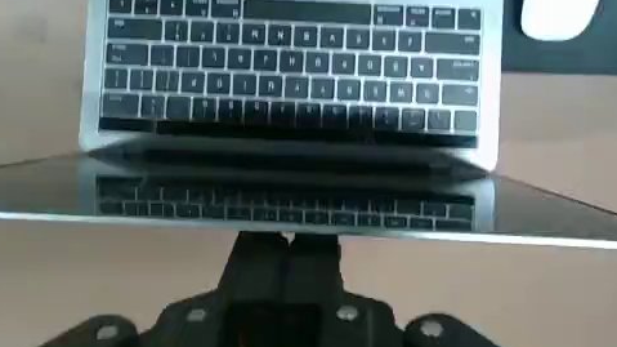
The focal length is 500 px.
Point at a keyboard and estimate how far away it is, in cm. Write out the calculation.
Pixel: (208, 65)
Opposite edges: (105, 60), (478, 78)
Size in the image = √((478 - 105)² + (78 - 60)²) = 373 px
Real size ≈ 27.1 cm
Depth = focal length · real size / size in the image = 500 · 27.1 / 373 = 36.3 cm
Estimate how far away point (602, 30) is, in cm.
41.4
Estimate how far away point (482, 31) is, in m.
0.362
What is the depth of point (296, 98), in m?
0.362
